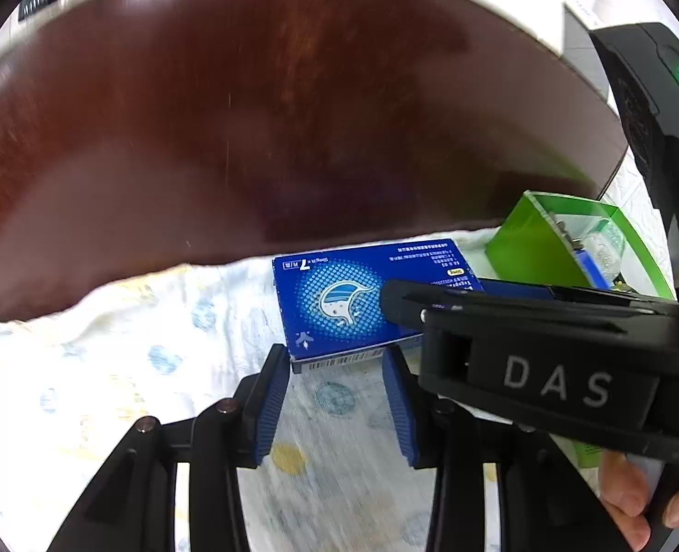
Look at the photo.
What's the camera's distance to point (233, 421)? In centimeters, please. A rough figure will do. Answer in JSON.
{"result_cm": 7}
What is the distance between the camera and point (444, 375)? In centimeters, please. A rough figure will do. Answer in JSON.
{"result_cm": 7}
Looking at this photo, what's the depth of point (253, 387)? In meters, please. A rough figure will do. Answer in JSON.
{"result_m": 0.09}
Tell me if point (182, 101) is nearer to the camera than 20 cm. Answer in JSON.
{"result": true}
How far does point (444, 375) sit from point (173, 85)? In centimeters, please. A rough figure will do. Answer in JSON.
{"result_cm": 15}
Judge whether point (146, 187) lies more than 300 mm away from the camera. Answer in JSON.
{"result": false}
